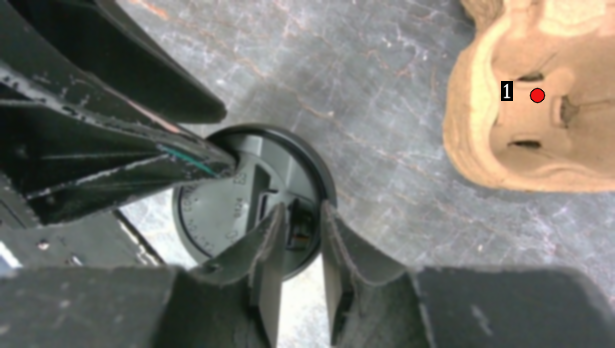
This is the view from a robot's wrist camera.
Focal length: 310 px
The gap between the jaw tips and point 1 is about 185 mm.
